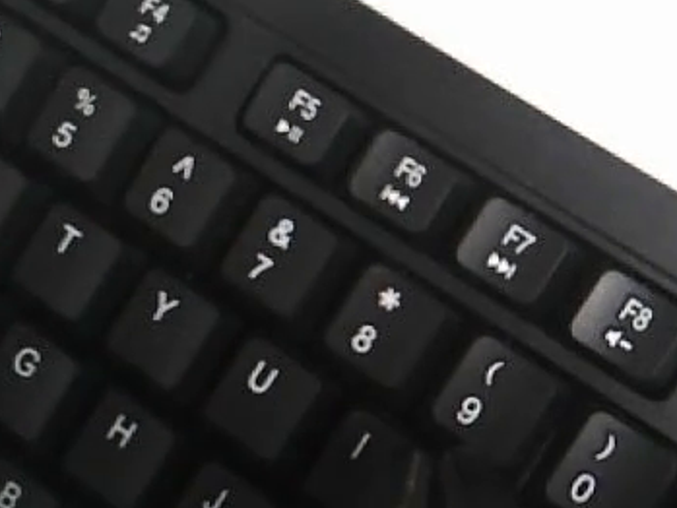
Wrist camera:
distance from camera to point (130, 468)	6 inches
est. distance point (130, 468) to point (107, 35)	3 inches
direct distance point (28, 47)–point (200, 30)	1 inch
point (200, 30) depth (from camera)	6 inches
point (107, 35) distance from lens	6 inches
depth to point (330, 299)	6 inches
